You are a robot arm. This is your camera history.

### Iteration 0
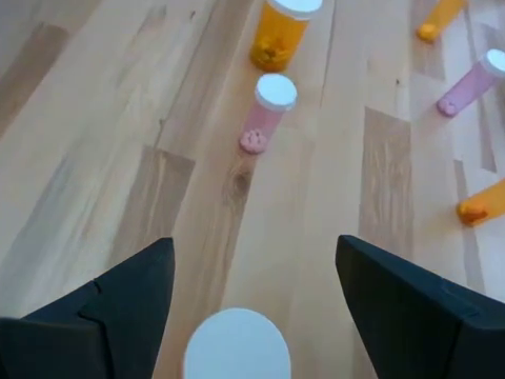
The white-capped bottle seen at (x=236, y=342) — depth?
Its depth is about 143 mm.

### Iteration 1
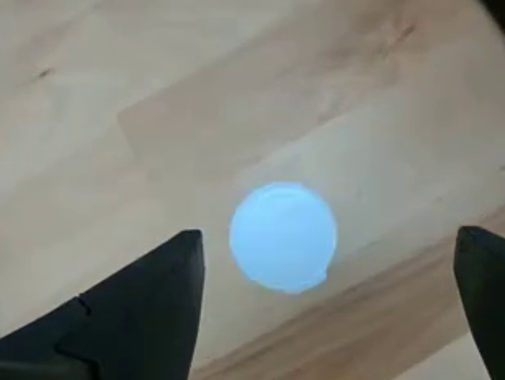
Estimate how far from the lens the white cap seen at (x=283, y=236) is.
It's about 127 mm away.

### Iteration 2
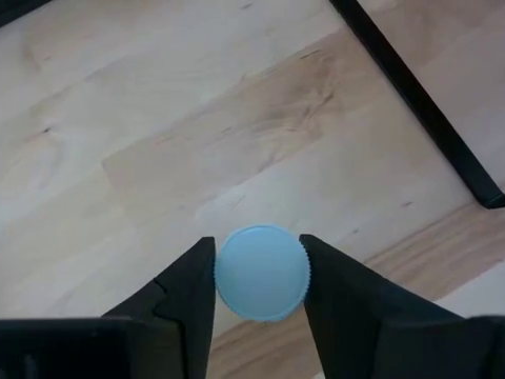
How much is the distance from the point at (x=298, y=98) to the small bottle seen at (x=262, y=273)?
Best guess: 106 mm.

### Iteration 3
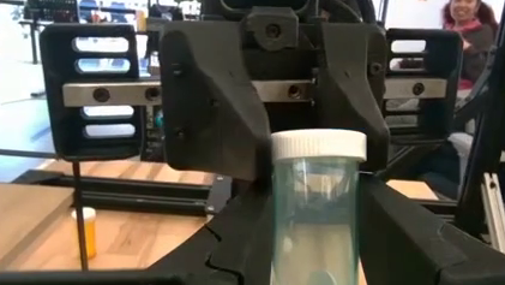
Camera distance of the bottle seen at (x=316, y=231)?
Close to 94 mm.
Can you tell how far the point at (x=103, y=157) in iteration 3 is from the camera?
It's about 171 mm away.
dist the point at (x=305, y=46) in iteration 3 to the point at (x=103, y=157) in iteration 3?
Around 101 mm.

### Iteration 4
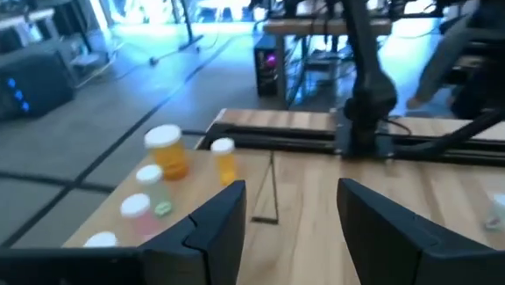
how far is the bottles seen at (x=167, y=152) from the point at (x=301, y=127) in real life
I get 445 mm.
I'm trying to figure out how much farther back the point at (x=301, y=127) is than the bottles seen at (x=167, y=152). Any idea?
The gap is 371 mm.
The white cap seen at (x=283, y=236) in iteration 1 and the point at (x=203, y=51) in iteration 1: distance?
About 102 mm apart.
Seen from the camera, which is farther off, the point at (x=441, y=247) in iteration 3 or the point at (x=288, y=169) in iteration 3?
That would be the point at (x=288, y=169) in iteration 3.
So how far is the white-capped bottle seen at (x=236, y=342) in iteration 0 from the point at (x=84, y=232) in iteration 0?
Just about 123 mm.
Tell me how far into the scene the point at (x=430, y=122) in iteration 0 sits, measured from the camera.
It's roughly 345 mm from the lens.
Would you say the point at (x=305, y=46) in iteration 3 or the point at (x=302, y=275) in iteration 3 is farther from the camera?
It would be the point at (x=305, y=46) in iteration 3.
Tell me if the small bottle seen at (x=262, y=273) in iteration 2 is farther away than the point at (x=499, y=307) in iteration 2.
No
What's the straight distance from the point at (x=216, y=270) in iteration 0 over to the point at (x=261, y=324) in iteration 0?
About 76 mm.
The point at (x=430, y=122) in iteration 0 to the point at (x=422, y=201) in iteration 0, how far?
roughly 95 mm
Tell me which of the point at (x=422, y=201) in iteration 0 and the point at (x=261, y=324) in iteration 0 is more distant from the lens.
The point at (x=422, y=201) in iteration 0, I'd say.
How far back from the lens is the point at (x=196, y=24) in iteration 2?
Its depth is about 176 mm.
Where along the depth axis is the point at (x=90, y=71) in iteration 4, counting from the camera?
Around 3631 mm.
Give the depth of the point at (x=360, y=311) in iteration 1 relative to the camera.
Close to 185 mm.
